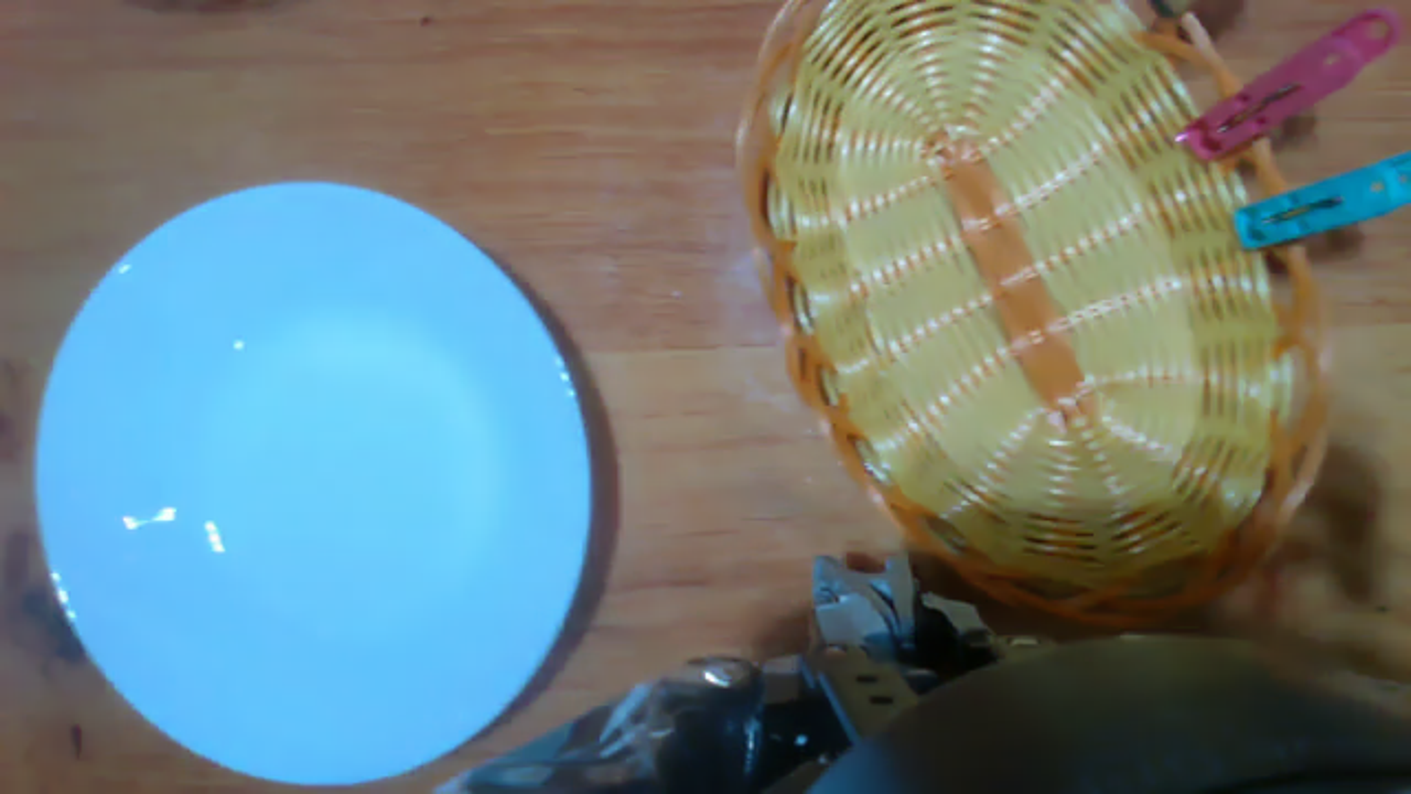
Prompt: Determine whether the pink-red peg at column 1268, row 100 or the white plate is closer to the camera.
Response: the pink-red peg

Prompt: Quick check: width of the white plate? Round it.
Response: approximately 20 cm

Prompt: What's the depth of the teal peg at column 1321, row 204 in this frame? Round it.
Response: approximately 29 cm

